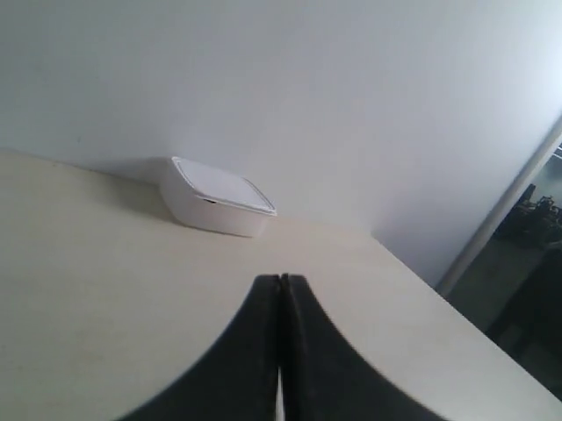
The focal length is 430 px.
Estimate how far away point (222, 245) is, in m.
0.685
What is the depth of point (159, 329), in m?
0.447
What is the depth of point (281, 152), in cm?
85.2
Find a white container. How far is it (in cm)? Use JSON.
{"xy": [207, 197], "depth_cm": 66.8}
